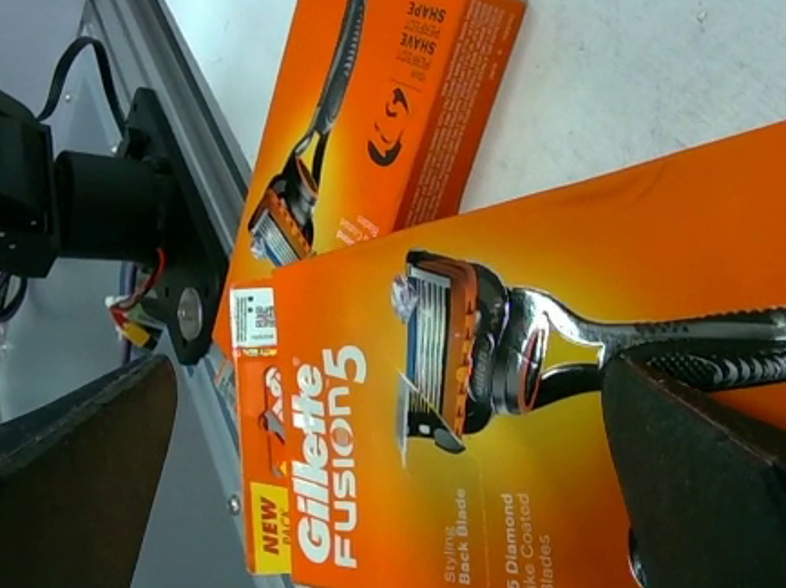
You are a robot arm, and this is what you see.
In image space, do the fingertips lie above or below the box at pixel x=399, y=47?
below
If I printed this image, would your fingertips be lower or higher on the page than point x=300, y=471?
higher
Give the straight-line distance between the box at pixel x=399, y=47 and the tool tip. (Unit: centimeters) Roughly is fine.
12
